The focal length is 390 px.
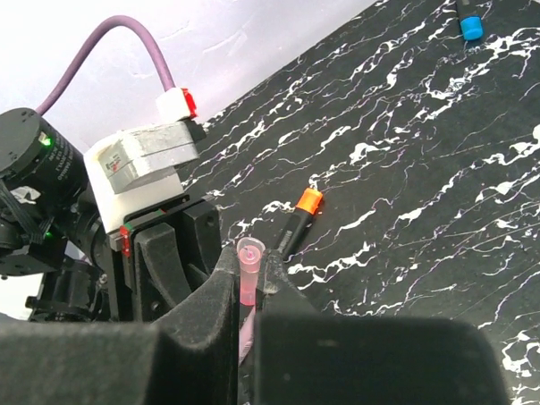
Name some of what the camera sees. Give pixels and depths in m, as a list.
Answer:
- small pale pink plastic cap (249, 265): 0.125 m

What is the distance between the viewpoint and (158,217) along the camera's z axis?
23.6cm

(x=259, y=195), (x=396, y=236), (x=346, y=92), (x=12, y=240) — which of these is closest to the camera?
(x=12, y=240)

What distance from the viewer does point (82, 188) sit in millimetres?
270

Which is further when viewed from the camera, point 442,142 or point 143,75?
point 143,75

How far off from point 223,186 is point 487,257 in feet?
1.26

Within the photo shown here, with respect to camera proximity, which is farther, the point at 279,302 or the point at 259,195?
the point at 259,195

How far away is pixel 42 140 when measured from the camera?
0.778 feet

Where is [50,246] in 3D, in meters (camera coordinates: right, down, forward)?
(-0.172, 0.034, 0.303)

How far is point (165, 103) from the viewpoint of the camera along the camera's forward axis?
0.23m

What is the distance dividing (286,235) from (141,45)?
386 mm

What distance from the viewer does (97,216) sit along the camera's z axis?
28.0cm

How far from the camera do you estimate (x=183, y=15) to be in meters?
0.62

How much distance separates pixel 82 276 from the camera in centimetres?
47.2

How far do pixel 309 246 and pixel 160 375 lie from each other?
478mm

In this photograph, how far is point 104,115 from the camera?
2.212 ft

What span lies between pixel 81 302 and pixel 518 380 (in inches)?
18.74

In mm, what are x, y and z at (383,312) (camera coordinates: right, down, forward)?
(129, 125, 435)
